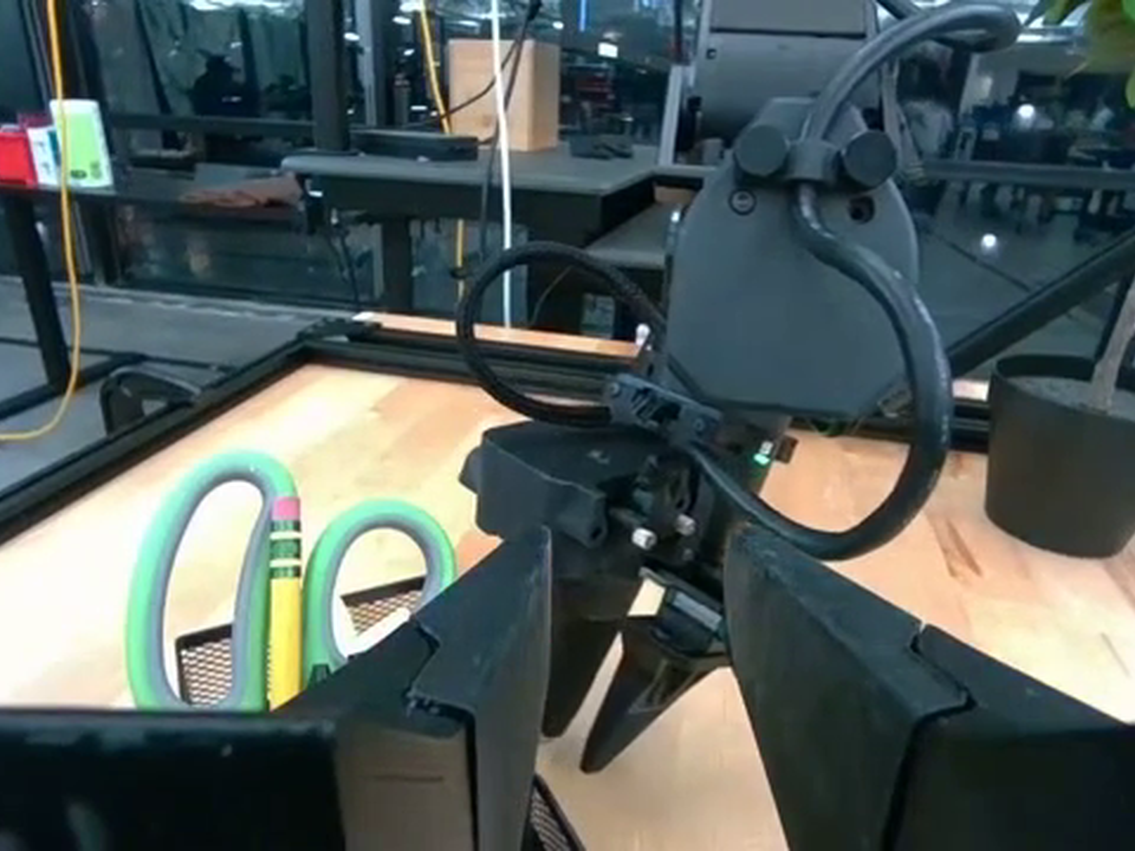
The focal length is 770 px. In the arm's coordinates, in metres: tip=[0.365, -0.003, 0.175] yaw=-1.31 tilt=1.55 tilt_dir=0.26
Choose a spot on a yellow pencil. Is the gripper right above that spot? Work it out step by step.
Yellow pencil: at (289, 589)
Spot straight below the gripper: below the image
Offset right in the image ≈ -0.072 m
Offset up in the image ≈ 0.062 m
Image right, in the arm's axes = (cos(yaw), sin(yaw)) = (cos(-1.31), sin(-1.31)) = (0.258, -0.966)
Image up, in the arm's axes = (-sin(yaw), cos(yaw)) = (0.966, 0.258)
Move = offset right · image right + offset up · image up = -0.072 · (0.258, -0.966) + 0.062 · (0.966, 0.258) = (0.041, 0.086) m
Goal = tip + move = (0.365, -0.003) + (0.041, 0.086) = (0.406, 0.083) m
Length of the move = √(0.041² + 0.086²) = 0.095 m
Lined up (within 0.02 m)? 0.095 ≥ 0.02, so no
